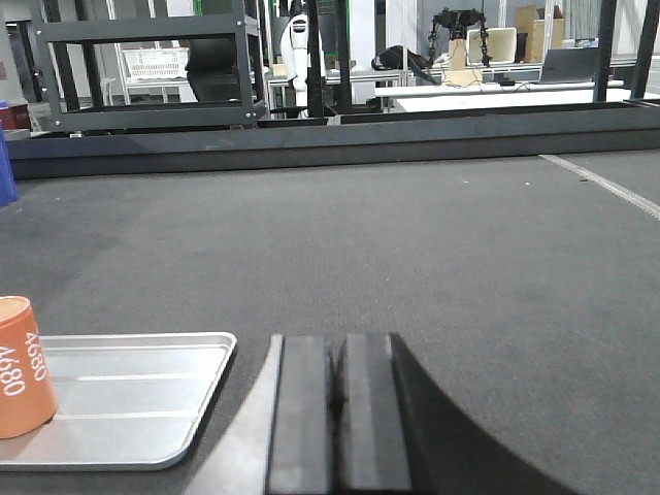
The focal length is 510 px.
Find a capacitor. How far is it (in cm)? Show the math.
Position in the image: (23, 365)
Edges: (28, 299), (28, 432)
Apparent size = 432 - 299 = 133 px
Actual size ≈ 8.8 cm
Depth = focal length · actual size / apparent size = 510 · 8.8 / 133 = 33.7 cm
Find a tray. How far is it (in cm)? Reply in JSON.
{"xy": [125, 403], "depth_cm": 36.2}
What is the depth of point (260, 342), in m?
0.430
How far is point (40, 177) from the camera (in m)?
1.069
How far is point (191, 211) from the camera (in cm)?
79.9
